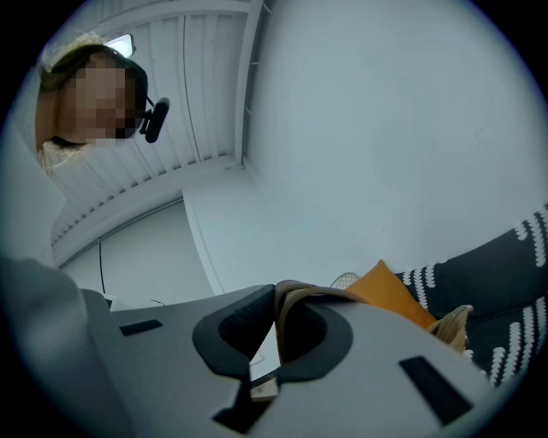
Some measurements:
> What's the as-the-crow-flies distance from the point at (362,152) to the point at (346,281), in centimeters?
98.1
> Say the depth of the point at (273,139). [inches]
48.4
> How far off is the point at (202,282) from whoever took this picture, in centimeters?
143.2
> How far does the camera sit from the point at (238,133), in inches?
59.8
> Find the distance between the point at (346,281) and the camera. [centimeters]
97.4
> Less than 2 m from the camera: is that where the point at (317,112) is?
yes
